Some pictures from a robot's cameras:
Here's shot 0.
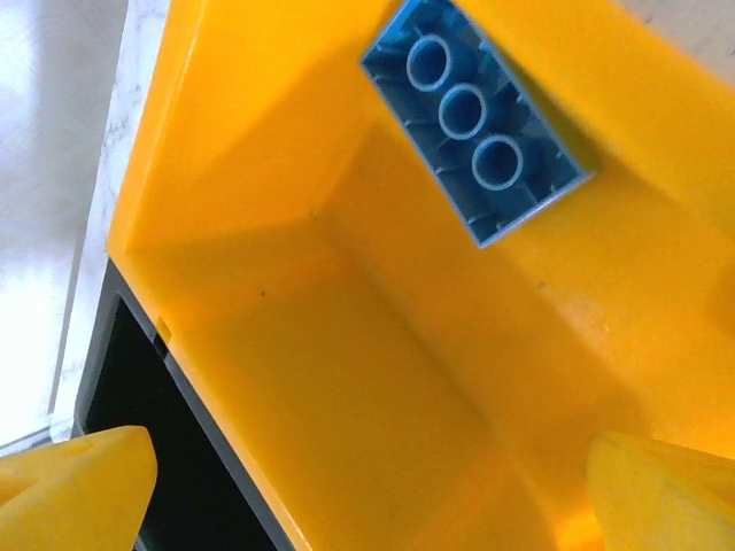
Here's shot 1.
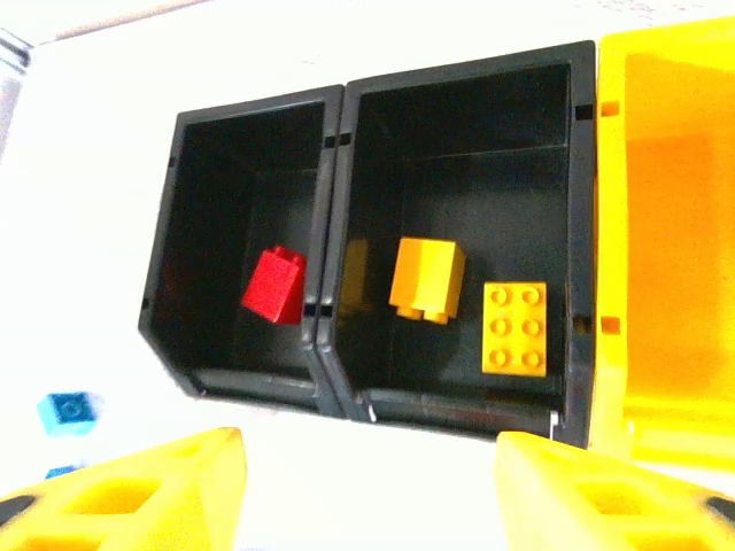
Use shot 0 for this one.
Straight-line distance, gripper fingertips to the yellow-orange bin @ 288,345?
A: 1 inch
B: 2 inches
B
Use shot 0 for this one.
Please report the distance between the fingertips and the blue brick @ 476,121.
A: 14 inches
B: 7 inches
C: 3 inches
C
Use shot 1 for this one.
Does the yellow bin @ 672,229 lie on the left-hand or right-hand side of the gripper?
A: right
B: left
A
